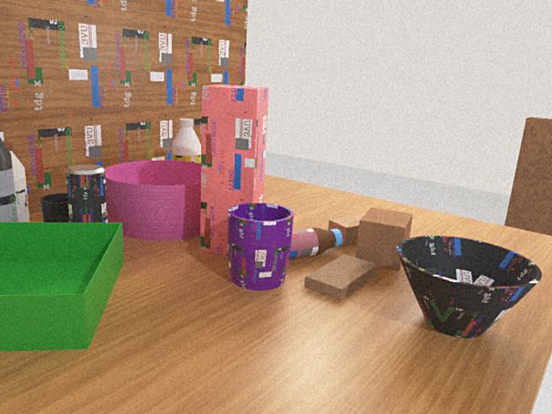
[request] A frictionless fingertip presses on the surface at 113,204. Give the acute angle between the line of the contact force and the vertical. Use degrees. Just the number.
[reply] 86
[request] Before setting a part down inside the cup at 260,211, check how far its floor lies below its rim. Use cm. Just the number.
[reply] 9.3
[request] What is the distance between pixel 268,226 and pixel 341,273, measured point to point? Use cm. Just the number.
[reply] 13.6
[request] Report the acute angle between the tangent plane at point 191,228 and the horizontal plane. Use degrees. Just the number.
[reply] 79
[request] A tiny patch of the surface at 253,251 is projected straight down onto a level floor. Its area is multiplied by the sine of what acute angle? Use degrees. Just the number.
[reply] 2
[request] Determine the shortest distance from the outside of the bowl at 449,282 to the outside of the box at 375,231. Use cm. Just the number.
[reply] 7.6
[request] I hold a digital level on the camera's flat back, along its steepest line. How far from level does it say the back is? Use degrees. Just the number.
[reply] 74
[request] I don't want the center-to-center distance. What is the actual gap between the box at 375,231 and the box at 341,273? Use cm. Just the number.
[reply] 1.9
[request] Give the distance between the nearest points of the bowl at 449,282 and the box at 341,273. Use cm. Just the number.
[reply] 8.0
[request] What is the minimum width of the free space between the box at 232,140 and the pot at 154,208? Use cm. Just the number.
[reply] 0.8
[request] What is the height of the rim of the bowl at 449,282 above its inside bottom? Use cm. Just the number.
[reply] 8.2
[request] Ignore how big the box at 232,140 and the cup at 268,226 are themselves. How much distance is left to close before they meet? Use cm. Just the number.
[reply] 2.8
